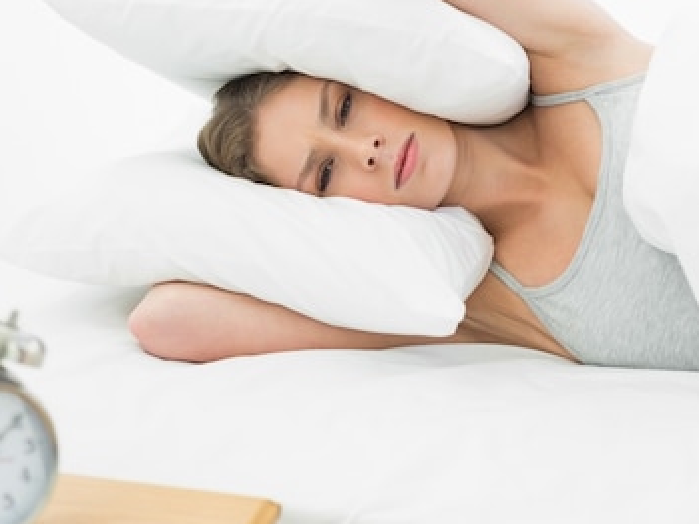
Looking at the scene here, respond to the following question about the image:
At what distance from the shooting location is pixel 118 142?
2524mm

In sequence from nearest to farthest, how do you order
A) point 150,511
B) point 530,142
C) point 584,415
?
point 150,511, point 584,415, point 530,142

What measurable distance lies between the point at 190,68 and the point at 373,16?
0.77ft

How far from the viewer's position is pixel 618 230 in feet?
5.04

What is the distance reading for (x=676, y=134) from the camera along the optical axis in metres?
1.41

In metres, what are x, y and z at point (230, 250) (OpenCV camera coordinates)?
(-0.12, -0.01, 1.46)

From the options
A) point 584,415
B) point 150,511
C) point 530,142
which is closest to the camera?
point 150,511

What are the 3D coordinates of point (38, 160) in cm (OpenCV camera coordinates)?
(-48, -16, 227)

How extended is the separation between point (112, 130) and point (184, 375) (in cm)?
115

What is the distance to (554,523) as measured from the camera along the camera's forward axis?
117 cm

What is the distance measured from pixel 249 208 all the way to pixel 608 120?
1.32ft

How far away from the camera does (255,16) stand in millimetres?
1511

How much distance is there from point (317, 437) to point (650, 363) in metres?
0.41

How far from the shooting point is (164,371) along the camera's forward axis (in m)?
1.44

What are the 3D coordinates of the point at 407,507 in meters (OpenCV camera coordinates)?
(0.05, 0.20, 1.20)

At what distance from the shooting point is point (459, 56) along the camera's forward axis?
1494 mm

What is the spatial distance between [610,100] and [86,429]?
0.67 m

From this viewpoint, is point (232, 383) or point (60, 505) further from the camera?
point (232, 383)

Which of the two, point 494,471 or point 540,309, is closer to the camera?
point 494,471

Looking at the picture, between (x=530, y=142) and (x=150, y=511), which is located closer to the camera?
(x=150, y=511)

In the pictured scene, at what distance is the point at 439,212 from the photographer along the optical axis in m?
1.56

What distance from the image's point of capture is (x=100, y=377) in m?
1.42

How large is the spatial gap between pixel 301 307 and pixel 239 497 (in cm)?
36
